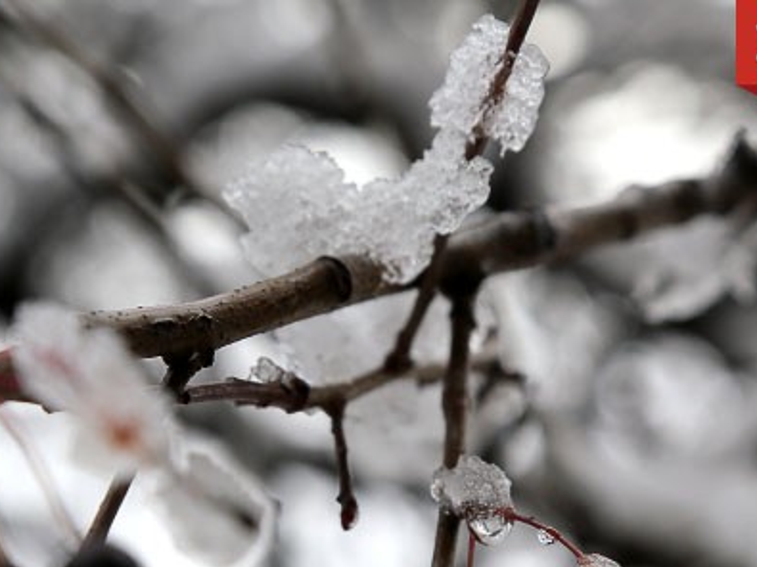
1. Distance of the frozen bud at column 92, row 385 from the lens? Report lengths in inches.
Along the camera's viewing axis, the frozen bud at column 92, row 385 is 7.1 in out.
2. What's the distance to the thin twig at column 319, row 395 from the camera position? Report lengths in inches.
The estimated depth of the thin twig at column 319, row 395 from the camera is 9.7 in.
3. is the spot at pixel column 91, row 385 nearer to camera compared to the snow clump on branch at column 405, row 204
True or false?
True
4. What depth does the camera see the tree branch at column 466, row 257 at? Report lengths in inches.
The camera sees the tree branch at column 466, row 257 at a depth of 10.6 in.
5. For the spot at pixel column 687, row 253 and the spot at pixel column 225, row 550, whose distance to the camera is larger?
Ranking the spot at pixel column 687, row 253 and the spot at pixel column 225, row 550 by depth, the farther comes out as the spot at pixel column 687, row 253.
